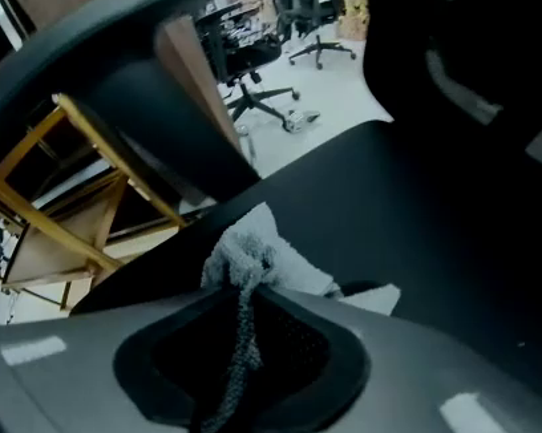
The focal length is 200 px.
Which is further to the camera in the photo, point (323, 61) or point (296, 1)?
point (323, 61)

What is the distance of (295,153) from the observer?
1.01 m

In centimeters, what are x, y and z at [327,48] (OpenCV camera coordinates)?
(63.3, -170.3, 162.9)

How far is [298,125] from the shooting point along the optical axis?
107.0 centimetres

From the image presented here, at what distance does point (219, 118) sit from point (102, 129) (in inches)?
11.57

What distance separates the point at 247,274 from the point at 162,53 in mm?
449

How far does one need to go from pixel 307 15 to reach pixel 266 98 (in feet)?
3.00

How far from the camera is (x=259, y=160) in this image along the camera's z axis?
100.0 centimetres

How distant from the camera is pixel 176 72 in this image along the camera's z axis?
32.9 cm

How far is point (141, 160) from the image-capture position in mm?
466

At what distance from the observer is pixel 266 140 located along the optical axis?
1.08 metres

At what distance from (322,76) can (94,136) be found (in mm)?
1765

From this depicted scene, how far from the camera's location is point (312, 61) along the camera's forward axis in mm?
1652

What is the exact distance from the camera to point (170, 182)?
581 millimetres

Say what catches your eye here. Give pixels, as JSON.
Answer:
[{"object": "whitish cloth", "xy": [253, 251]}, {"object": "seat", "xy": [462, 242]}]

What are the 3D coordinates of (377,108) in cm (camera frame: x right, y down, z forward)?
(72.7, -69.0, 114.4)
